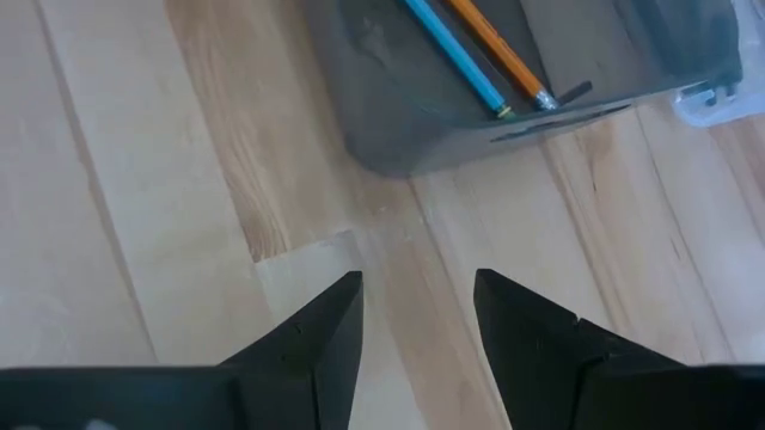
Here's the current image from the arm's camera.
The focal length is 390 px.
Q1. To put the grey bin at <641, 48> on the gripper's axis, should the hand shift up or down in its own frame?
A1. In the gripper frame, the vertical direction toward the grey bin at <641, 48> is up.

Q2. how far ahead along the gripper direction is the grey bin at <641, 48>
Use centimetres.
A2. 17.0 centimetres more.

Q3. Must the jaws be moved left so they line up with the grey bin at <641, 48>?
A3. No

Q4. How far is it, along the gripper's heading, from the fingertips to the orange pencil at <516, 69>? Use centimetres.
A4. 12.7 centimetres along the approach axis.

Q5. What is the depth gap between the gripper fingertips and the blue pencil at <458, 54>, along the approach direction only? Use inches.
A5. The blue pencil at <458, 54> is 4.8 inches ahead.

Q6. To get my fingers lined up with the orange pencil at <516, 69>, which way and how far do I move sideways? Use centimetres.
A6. Roughly 6.0 centimetres to the right for the orange pencil at <516, 69>.

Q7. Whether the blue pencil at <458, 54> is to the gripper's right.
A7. Yes

